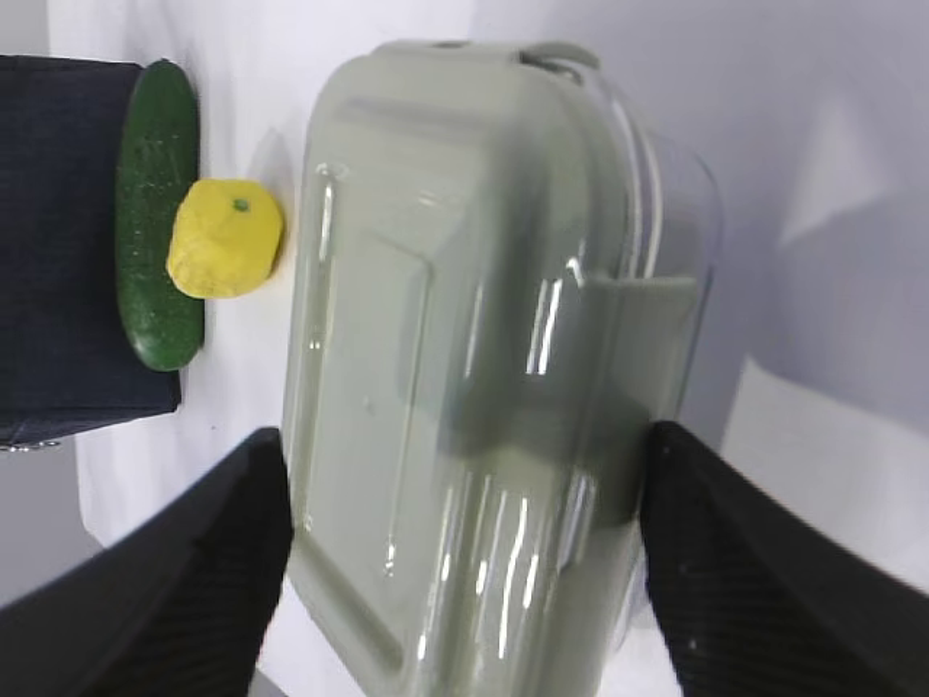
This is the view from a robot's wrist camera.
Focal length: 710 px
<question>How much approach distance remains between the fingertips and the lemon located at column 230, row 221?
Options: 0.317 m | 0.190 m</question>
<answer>0.190 m</answer>
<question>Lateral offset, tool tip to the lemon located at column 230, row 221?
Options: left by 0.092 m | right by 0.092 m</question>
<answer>left by 0.092 m</answer>
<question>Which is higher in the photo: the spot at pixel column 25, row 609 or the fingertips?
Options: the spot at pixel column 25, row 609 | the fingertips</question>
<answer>the fingertips</answer>
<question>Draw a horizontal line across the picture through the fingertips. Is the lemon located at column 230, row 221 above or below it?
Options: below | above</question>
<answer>above</answer>
